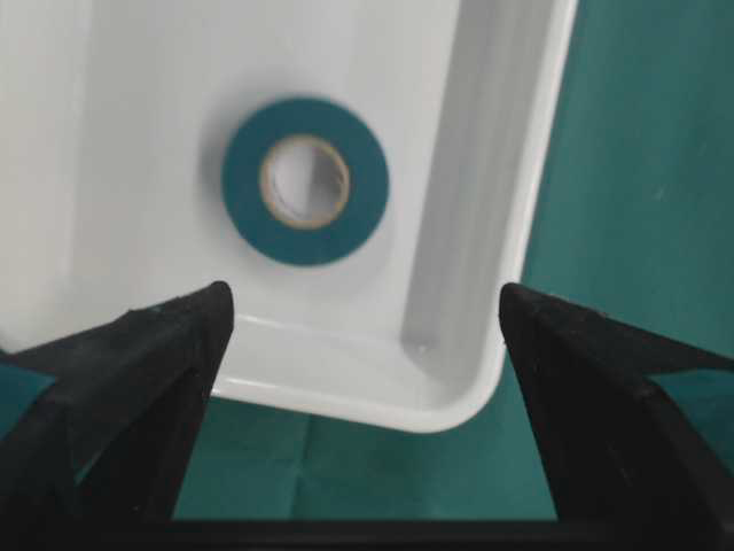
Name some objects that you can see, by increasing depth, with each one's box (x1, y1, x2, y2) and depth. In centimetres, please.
teal tape roll: [222, 99, 389, 265]; 30.3 cm
white plastic tray: [0, 0, 575, 432]; 31.9 cm

